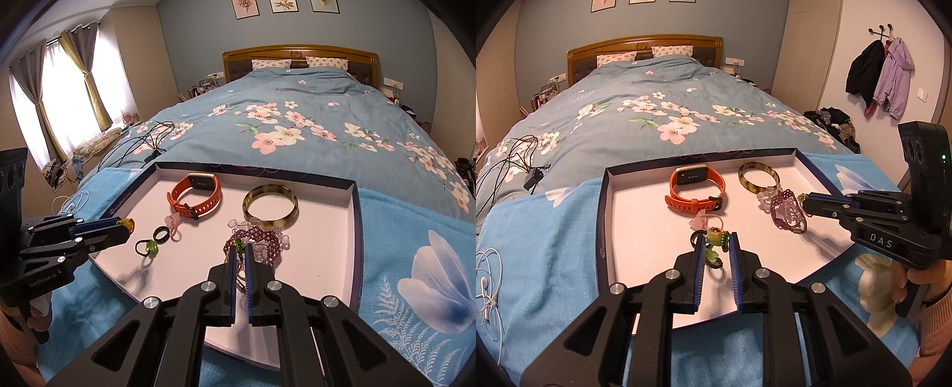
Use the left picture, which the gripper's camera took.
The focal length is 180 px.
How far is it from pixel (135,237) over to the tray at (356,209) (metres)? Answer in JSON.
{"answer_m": 0.257}
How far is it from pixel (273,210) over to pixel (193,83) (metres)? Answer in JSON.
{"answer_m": 2.782}
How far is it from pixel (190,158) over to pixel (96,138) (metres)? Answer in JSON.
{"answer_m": 2.070}
